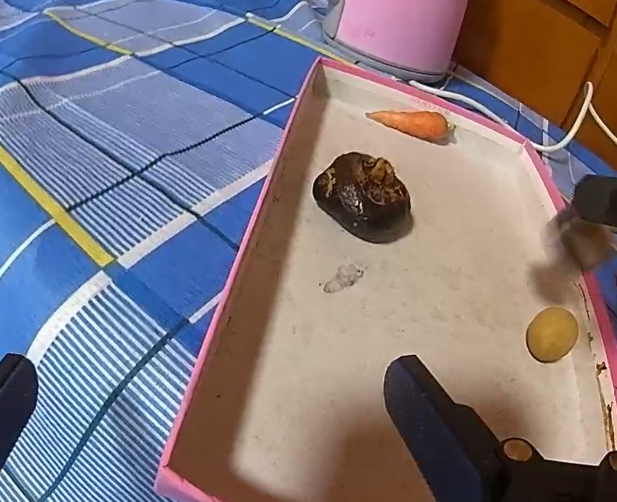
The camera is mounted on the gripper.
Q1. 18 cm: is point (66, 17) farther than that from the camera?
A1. yes

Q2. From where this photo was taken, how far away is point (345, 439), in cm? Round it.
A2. about 14 cm

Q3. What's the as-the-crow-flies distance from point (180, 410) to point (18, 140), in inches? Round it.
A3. about 7 in

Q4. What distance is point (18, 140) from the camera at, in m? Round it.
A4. about 0.19 m

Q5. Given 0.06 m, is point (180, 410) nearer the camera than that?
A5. no

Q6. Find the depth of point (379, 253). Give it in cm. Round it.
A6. about 21 cm

